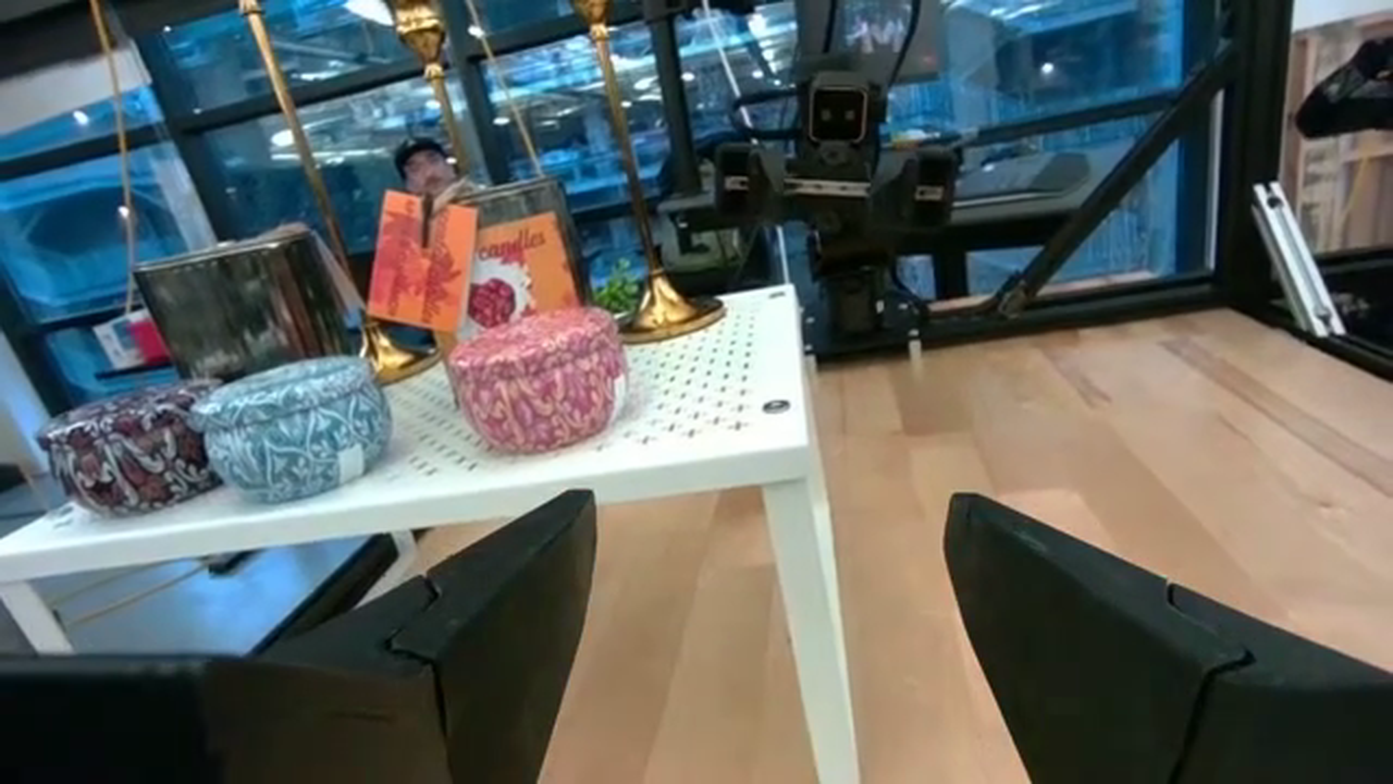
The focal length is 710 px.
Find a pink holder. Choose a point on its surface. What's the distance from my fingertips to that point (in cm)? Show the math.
Where the fingertips would meet: at (768, 522), depth ≈ 11.0 cm
Pink holder: at (538, 373), depth ≈ 23.6 cm
Forward = object depth - fingertip depth = 23.6 - 11.0 = 12.6 cm
Right of the fingertips ≈ -6.5 cm
Down from the fingertips ≈ -2.8 cm
Distance = √(forward² + right² + down²) = √(12.6² + (-6.5)² + (-2.8)²) = 14.5 cm
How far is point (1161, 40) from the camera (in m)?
3.117
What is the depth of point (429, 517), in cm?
23.4
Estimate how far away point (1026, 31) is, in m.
3.167
